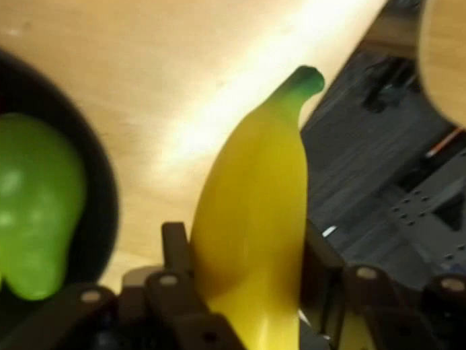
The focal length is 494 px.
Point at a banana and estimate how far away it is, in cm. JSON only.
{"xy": [254, 201], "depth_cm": 14.6}
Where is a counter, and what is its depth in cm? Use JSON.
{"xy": [139, 54], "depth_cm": 25.9}
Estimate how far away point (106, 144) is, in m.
0.28
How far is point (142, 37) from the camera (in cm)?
25.4
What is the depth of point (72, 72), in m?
0.26
